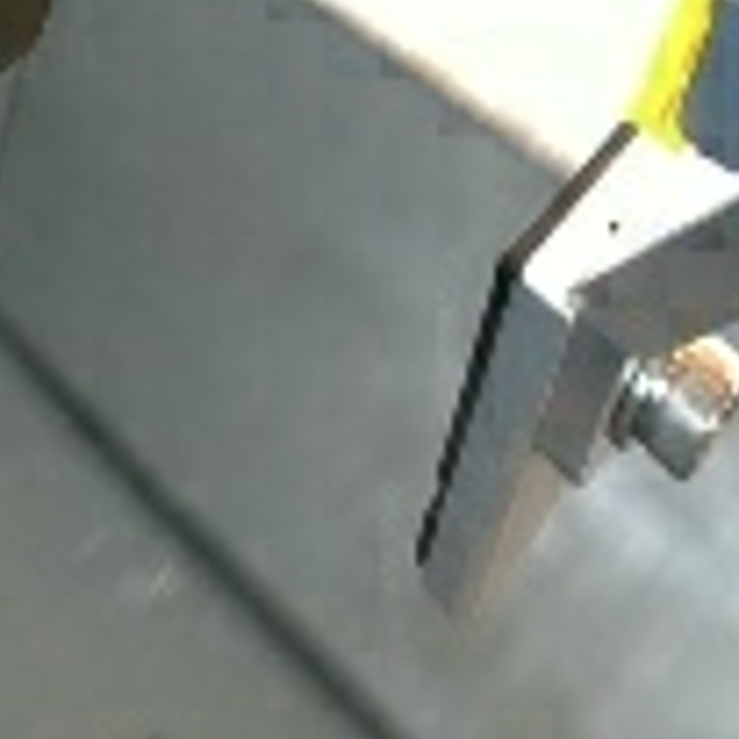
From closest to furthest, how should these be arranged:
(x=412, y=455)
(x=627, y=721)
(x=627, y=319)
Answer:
1. (x=627, y=319)
2. (x=627, y=721)
3. (x=412, y=455)

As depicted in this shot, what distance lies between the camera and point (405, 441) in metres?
0.50

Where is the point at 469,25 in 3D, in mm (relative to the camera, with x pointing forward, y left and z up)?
(638, -50, 137)

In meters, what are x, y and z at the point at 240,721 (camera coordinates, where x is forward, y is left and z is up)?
(0.441, 0.051, -0.105)

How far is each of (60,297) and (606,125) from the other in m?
0.29

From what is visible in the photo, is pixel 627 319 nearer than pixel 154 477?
Yes

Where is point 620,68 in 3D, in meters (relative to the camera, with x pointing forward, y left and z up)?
(0.617, -0.122, 0.113)

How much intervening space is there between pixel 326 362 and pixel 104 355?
10.9 cm

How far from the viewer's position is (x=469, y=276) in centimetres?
52.8

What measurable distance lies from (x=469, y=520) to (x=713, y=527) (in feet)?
1.23

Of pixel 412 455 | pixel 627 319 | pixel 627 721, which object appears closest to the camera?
pixel 627 319

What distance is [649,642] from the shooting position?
0.46m

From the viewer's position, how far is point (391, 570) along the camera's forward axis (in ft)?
1.58

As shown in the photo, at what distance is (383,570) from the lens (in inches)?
19.03

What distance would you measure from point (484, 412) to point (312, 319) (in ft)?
1.35

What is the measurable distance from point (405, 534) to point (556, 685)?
76mm

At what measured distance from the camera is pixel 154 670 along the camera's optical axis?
439mm

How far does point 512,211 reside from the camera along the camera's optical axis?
0.54 metres

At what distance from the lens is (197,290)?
0.54 m

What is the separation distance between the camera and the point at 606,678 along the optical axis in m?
0.46

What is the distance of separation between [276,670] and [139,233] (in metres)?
0.19

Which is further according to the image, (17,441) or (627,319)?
(17,441)
